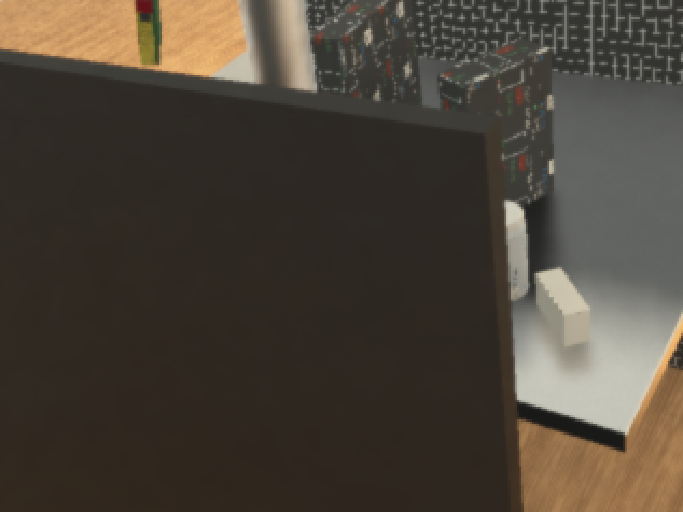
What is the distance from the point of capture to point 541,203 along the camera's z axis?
4.506 feet

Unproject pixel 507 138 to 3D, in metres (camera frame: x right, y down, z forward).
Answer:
(0.228, -0.162, 1.294)

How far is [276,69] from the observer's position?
102.1 centimetres

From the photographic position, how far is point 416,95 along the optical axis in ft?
4.789

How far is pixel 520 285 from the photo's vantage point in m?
1.189

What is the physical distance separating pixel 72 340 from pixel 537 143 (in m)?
0.731

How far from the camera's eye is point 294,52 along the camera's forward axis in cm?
101.5

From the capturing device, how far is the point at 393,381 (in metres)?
0.666

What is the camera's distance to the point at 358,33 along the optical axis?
127.2cm

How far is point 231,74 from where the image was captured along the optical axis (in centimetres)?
191.8

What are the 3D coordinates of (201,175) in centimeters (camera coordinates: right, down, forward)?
(-9.8, -5.6, 64.7)

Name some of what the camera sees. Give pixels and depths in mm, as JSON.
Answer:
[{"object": "block", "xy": [563, 306], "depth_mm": 1108}]
